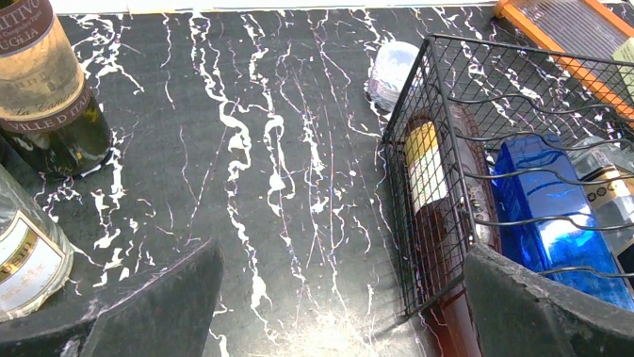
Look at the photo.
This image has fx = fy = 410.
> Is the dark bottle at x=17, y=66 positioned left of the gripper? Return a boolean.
true
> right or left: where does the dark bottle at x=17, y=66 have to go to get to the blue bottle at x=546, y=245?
right
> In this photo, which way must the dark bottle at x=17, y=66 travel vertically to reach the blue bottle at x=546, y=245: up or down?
down
